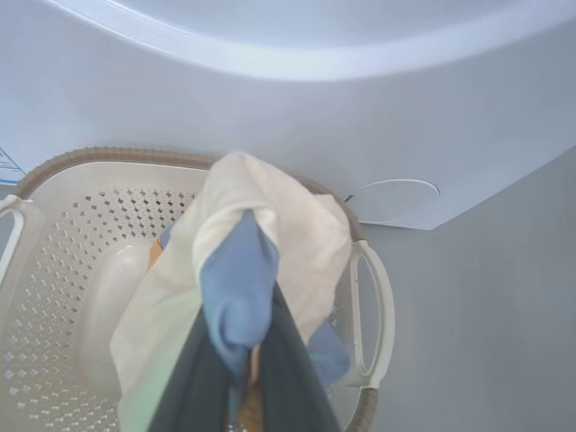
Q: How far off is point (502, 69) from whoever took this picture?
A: About 18.9 cm.
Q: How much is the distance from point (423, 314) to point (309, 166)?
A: About 24.8 cm, straight-line.
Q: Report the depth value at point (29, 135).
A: The camera is 22.2 cm from point (29, 135).
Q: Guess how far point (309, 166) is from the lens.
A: The camera is 28.2 cm from point (309, 166).
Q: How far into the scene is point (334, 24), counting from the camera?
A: 17.4 cm.
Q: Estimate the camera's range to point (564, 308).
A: 45.3 cm.
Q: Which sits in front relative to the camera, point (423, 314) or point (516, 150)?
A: Point (516, 150) sits closer.
